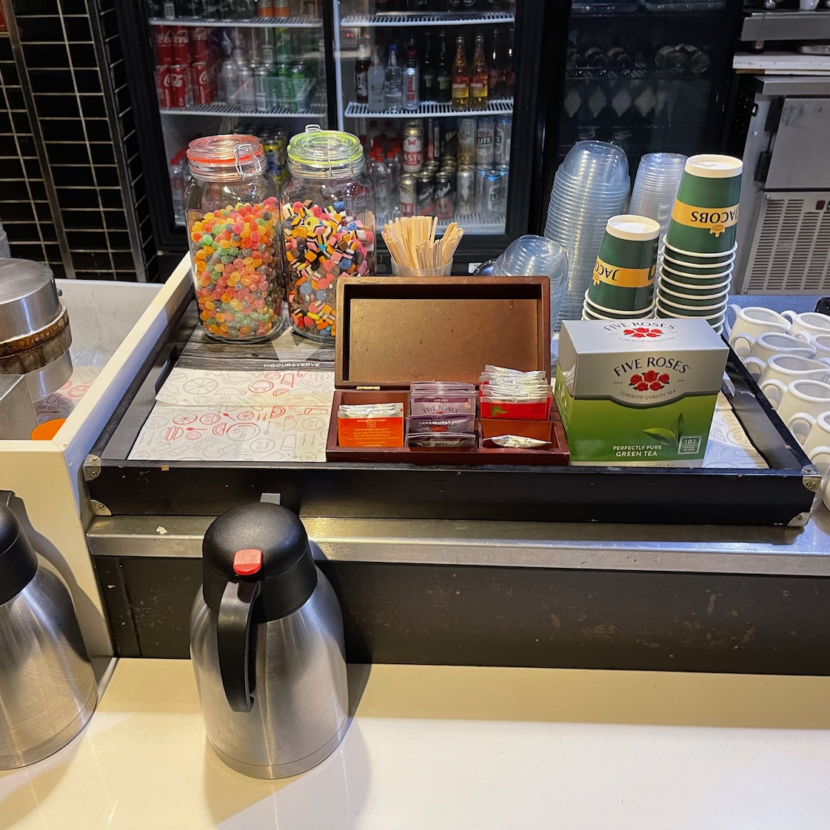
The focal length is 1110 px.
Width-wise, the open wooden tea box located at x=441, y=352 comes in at 23.7 cm.
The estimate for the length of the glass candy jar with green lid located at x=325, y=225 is 25.2 cm.
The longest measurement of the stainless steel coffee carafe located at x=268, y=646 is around 24.6 cm.
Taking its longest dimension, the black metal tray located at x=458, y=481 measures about 71.3 cm.
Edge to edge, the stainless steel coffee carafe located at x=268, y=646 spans 13.6 cm.
